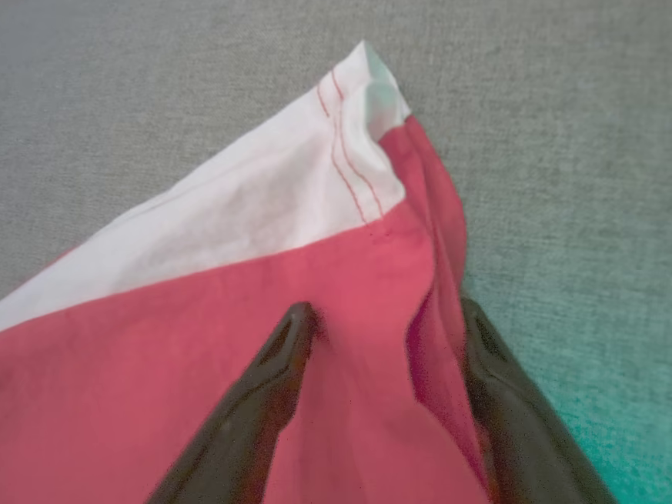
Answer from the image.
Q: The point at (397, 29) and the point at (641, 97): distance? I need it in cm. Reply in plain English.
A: It's about 6.5 centimetres.
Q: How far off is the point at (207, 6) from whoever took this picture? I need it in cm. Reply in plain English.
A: Approximately 14.7 centimetres.
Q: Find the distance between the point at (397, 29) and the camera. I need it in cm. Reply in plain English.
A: Close to 10.8 centimetres.
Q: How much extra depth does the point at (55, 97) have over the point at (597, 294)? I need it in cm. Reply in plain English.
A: Close to 10.8 centimetres.
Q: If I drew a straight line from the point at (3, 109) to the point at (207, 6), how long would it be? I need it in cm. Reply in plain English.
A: My estimate is 13.2 centimetres.
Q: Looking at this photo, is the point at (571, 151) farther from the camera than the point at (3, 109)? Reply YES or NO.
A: NO.
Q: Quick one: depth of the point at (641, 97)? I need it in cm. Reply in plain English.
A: That's 7.9 centimetres.
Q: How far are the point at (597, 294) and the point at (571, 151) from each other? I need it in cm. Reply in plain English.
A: Somewhere around 3.3 centimetres.
